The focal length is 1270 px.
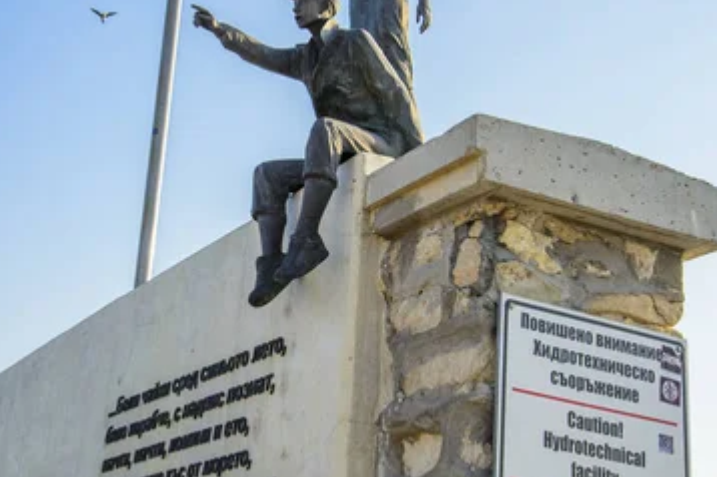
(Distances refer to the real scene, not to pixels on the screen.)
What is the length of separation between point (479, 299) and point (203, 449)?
1604 millimetres

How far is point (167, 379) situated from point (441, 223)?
185cm

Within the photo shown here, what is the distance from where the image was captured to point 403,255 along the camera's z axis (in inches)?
177

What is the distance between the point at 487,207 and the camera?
4.22 m

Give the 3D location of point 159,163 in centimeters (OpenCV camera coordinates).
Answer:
(-158, -59, 996)

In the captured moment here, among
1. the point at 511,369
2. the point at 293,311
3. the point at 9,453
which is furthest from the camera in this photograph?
the point at 9,453

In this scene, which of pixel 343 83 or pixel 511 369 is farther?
pixel 343 83

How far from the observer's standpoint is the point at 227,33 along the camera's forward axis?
5.56 meters

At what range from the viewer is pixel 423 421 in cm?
413

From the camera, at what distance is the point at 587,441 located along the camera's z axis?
404cm

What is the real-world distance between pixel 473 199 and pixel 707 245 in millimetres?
931

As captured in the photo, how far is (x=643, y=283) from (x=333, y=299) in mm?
1087

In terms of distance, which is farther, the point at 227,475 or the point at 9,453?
the point at 9,453

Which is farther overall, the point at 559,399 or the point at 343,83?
the point at 343,83

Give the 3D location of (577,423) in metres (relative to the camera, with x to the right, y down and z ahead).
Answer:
(0.69, 0.58, 4.04)

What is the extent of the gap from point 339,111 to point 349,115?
0.05m

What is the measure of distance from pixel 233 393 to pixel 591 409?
1573mm

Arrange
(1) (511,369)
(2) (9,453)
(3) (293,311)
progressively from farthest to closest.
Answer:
(2) (9,453) > (3) (293,311) > (1) (511,369)

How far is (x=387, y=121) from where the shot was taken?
5154 mm

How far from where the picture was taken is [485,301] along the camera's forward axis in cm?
409

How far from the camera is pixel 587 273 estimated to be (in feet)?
14.3

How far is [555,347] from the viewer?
161 inches

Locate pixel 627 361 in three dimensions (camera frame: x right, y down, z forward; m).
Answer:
(0.89, 0.41, 4.23)
